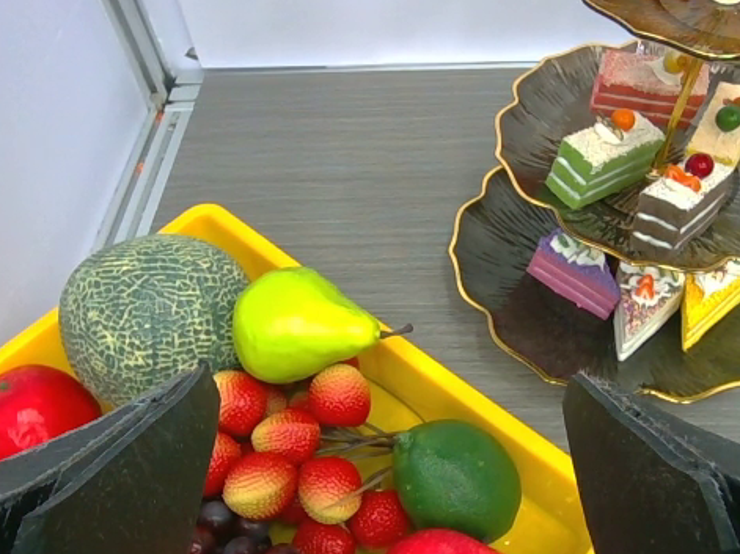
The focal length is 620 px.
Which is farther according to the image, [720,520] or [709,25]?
[709,25]

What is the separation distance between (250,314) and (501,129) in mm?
187

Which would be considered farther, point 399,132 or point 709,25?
point 399,132

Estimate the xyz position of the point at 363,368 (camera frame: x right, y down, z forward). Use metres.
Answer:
(-0.004, 0.064, 0.430)

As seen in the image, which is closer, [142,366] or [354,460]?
[142,366]

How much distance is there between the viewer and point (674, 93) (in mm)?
352

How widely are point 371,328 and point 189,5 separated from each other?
0.483 metres

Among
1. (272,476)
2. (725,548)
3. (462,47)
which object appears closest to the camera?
(725,548)

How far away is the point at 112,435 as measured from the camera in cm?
10.0

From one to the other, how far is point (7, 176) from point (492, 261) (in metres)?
0.379

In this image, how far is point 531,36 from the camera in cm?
66.0

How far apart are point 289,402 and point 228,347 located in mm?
54

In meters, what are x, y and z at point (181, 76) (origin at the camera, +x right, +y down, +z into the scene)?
(-0.210, -0.224, 0.716)

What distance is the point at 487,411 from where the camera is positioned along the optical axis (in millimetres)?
352

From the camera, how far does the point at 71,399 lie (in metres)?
0.390

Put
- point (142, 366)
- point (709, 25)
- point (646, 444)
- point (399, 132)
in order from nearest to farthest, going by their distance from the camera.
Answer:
point (646, 444) < point (709, 25) < point (142, 366) < point (399, 132)

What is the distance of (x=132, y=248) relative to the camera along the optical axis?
0.379 meters

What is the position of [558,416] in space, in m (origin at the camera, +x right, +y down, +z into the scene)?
(0.129, 0.095, 0.409)

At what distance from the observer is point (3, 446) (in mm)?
366

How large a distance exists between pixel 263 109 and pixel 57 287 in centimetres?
26.1

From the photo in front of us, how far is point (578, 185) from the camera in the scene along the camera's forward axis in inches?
13.34

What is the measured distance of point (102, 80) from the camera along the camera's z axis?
626 millimetres

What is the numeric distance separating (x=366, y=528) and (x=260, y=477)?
6.9cm
